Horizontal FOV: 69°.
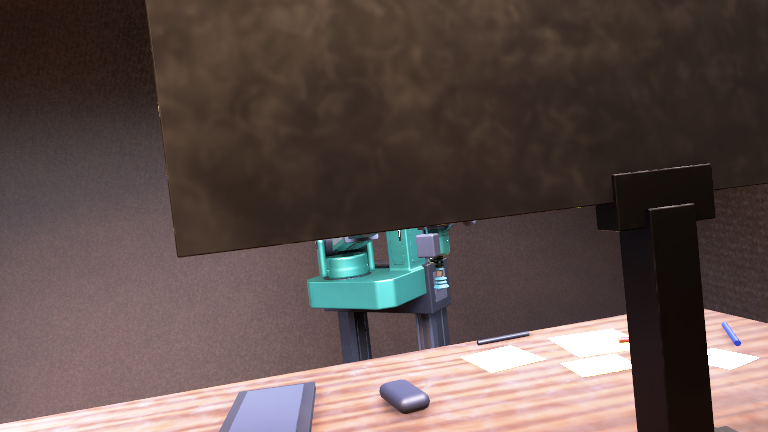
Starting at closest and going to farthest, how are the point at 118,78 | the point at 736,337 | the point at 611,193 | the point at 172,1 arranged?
1. the point at 172,1
2. the point at 611,193
3. the point at 736,337
4. the point at 118,78

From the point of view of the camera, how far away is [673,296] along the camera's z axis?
589mm

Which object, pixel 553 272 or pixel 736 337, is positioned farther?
pixel 553 272

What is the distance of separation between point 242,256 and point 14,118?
4.178ft

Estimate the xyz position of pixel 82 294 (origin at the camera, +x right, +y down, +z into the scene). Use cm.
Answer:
(-150.5, 39.2, 280.0)

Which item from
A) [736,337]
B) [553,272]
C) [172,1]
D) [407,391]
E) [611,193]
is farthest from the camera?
[553,272]

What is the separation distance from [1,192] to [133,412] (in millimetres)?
2166

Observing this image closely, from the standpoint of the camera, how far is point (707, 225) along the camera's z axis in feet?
10.193

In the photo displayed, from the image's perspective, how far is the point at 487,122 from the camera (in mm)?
554

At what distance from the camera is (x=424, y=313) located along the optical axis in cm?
190.4

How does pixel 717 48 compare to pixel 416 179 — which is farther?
pixel 717 48

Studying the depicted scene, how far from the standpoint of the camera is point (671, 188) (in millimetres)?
595

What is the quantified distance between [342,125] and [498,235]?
2.857m

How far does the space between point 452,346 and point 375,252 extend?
1.826m

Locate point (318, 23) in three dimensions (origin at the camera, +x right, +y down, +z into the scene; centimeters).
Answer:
(-6.0, -17.7, 51.6)

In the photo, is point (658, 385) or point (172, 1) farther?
point (658, 385)

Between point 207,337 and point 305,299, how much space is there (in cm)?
54.1

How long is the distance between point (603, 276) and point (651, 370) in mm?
3029

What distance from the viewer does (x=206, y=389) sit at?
119.5 cm

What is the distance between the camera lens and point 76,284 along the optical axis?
279.3 centimetres

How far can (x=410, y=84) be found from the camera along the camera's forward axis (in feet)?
1.758

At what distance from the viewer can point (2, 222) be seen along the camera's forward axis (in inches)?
106.96

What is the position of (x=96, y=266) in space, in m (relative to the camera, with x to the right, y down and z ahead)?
(-1.441, 0.253, 2.812)
